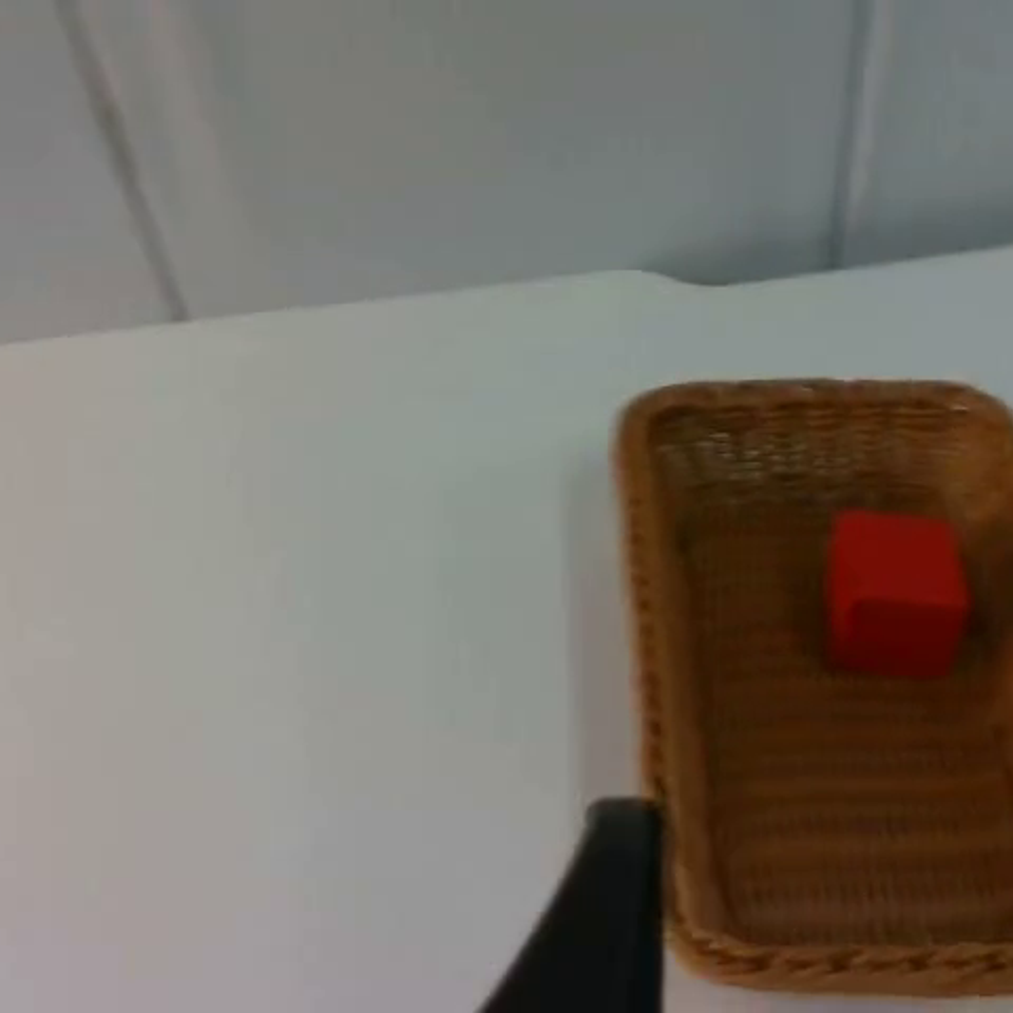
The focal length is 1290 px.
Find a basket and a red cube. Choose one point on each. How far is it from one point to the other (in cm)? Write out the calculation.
Basket: pixel (957, 834), depth ~ 52.2 cm
Red cube: pixel (895, 575), depth ~ 54.1 cm
Offset across the image ~ 10.5 cm
Depth offset = 54.1 - 52.2 = 1.9 cm
Total distance = sqrt(offset across the image**2 + depth offset**2) = sqrt(10.5**2 + 1.9**2) = 10.7 cm
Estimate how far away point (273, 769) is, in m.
0.557
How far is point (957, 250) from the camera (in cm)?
84.4
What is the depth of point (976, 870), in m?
0.512
